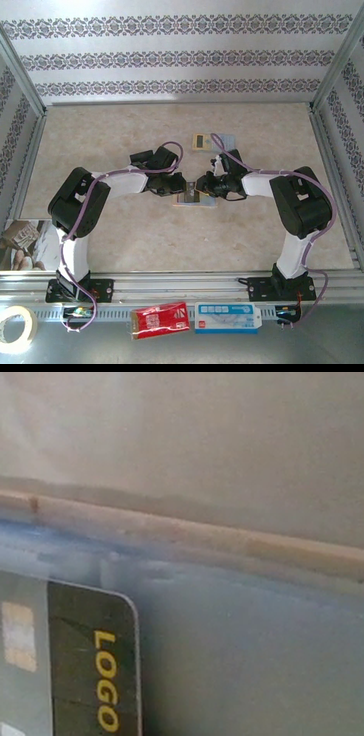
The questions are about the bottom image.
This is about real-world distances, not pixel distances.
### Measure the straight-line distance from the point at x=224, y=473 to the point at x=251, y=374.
1.3 cm

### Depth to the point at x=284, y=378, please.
7.5 cm

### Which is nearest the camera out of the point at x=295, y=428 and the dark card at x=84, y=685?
the point at x=295, y=428

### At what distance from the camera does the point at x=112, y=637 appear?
9.3 cm

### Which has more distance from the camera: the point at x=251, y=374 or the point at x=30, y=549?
the point at x=30, y=549

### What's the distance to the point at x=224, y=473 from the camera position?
8.3 cm

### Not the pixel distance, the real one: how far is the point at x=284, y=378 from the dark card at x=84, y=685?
5.5 cm

